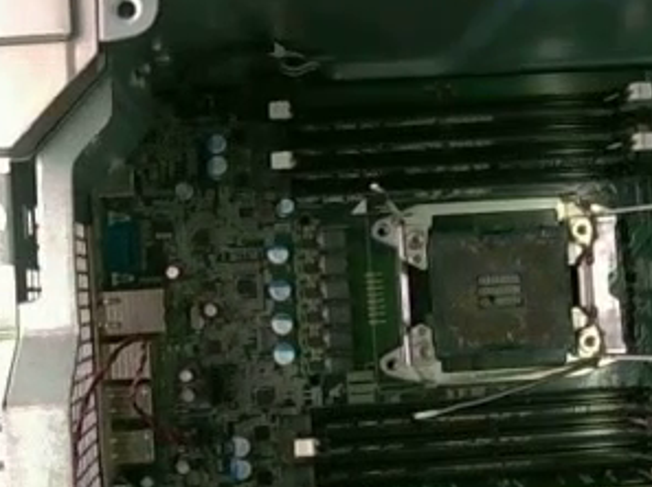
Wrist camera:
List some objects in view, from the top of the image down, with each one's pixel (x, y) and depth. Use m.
black RAM slot: [451, 99], 0.365 m
black RAM slot: [433, 130], 0.363 m
black RAM slot: [503, 154], 0.364 m
black RAM slot: [532, 176], 0.364 m
metal CPU socket: [492, 290], 0.362 m
black RAM slot: [490, 444], 0.360 m

